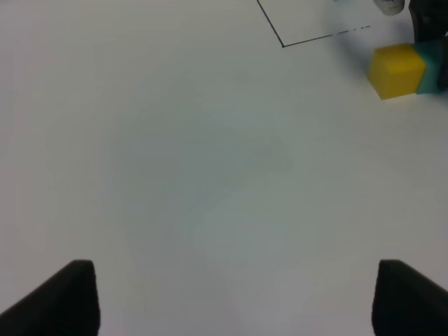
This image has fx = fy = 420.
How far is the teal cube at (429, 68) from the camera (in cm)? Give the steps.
Real span ~ 4.4 cm
Opposite edges: (428, 42), (430, 93)
Apparent span = sqrt((430 - 428)**2 + (93 - 42)**2) = 51 px
Distance = focal length * real span / apparent span = 420 * 4.4 / 51 = 36.2 cm
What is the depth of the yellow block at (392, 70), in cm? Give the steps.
Real span ~ 4.9 cm
Opposite edges: (368, 76), (425, 64)
Apparent span = sqrt((425 - 368)**2 + (76 - 64)**2) = 58 px
Distance = focal length * real span / apparent span = 420 * 4.9 / 58 = 35.5 cm
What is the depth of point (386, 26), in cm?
44.4
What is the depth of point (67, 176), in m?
0.34
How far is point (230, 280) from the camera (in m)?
0.28
